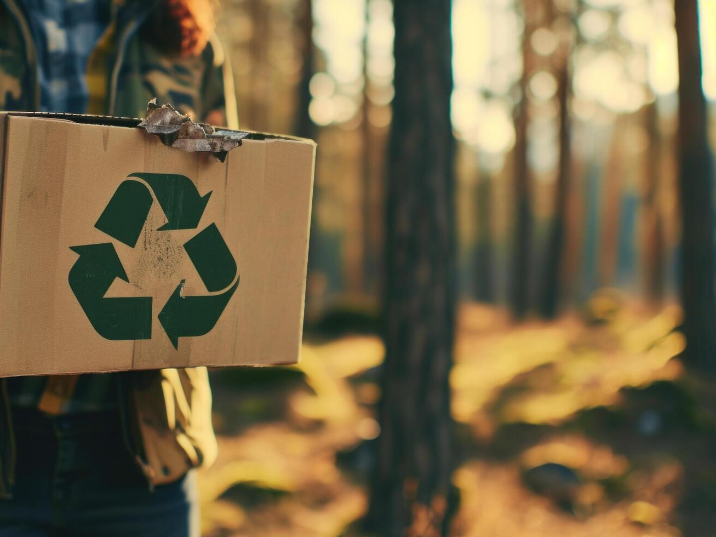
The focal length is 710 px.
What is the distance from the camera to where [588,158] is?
3776cm

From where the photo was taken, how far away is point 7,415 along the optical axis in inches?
53.2

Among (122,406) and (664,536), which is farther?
(664,536)

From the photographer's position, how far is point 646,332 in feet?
37.8

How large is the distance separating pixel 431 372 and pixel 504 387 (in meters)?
4.52

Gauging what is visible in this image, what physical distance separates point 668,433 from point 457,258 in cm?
304

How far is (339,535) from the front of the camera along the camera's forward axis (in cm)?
478

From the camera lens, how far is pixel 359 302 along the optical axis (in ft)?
50.6

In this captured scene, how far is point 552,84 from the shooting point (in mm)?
16860

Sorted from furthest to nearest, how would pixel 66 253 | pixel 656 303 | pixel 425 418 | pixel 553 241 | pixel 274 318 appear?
pixel 656 303 > pixel 553 241 > pixel 425 418 > pixel 274 318 > pixel 66 253

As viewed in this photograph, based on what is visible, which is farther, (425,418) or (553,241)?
(553,241)

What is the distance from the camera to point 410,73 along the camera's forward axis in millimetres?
4457

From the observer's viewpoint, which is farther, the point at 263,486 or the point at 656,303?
the point at 656,303

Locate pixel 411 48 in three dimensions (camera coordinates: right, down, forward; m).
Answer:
(0.33, -1.37, 4.44)

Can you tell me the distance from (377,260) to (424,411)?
57.4ft

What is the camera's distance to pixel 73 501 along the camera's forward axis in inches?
54.3

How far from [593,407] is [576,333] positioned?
7885 millimetres

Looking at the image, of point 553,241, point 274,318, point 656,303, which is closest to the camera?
point 274,318

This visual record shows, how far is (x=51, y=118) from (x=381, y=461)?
12.8ft

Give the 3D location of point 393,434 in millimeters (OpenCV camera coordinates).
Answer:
(225, 1061, 4554)

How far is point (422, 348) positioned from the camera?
14.8 feet

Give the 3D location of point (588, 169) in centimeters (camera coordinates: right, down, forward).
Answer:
(1225, -526, 3855)

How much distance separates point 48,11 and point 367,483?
4.95 meters
